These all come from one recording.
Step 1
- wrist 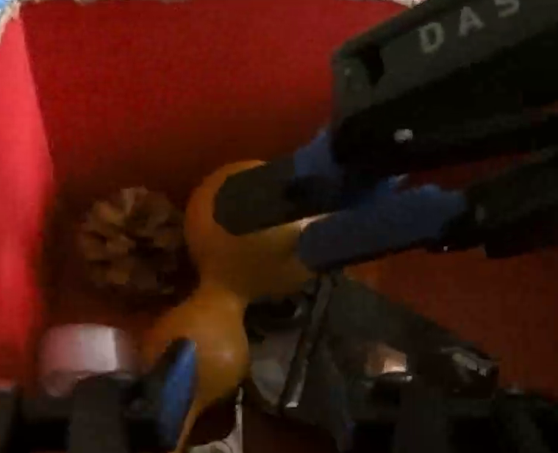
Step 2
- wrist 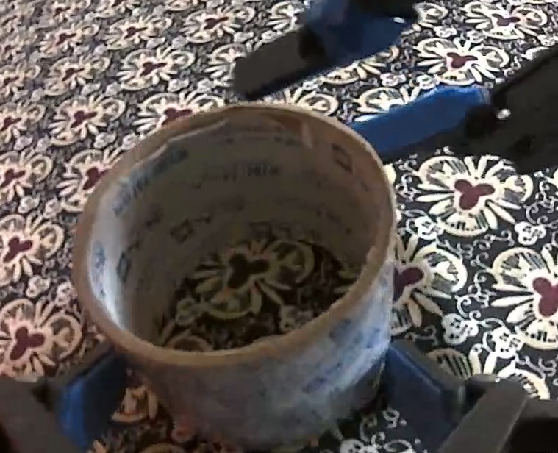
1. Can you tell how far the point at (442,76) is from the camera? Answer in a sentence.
The camera sees the point at (442,76) at a depth of 9.4 inches.
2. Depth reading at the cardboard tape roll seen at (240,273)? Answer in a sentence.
Relative to the camera, the cardboard tape roll seen at (240,273) sits at a depth of 7.5 inches.
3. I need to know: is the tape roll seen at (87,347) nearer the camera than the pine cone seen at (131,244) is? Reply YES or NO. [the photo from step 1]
YES
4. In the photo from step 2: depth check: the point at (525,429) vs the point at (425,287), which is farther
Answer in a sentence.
As for the point at (525,429) and the point at (425,287), the farther away is the point at (425,287).
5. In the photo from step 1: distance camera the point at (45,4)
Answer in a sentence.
Along the camera's viewing axis, the point at (45,4) is 6.7 inches out.
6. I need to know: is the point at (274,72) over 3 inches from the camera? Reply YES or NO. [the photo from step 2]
YES
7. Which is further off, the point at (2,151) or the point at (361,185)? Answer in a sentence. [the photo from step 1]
From the camera's viewpoint, the farther of the point at (2,151) and the point at (361,185) is the point at (2,151).
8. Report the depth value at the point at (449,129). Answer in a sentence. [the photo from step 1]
The range from the camera to the point at (449,129) is 4.0 inches.
